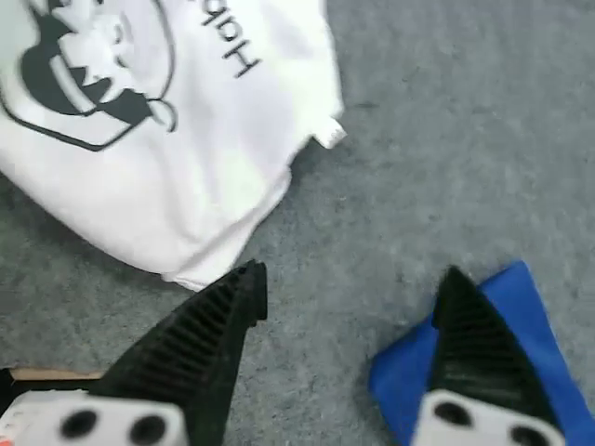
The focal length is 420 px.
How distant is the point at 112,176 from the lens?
235 mm

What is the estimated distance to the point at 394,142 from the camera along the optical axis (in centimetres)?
29.6

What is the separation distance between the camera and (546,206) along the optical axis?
0.33 meters

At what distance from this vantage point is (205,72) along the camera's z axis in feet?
0.83

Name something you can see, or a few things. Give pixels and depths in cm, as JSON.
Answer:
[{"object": "blue shirt", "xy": [522, 316], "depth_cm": 32.1}]

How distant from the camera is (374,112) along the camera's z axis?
0.954 feet

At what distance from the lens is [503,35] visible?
0.30m

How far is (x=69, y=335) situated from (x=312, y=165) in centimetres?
19.3

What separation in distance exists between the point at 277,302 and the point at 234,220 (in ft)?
0.24

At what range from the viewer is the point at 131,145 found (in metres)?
0.24

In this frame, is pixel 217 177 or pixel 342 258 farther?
pixel 342 258

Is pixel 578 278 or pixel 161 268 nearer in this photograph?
pixel 161 268

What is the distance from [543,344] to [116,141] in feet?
1.10

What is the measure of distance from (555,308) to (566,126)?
0.14m

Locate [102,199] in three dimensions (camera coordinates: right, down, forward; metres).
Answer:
(-0.105, -0.011, 0.234)

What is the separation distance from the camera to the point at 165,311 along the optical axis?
0.28m

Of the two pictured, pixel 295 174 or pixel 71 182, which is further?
pixel 295 174

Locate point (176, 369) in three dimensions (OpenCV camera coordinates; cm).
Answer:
(-2.5, 3.2, 9.0)
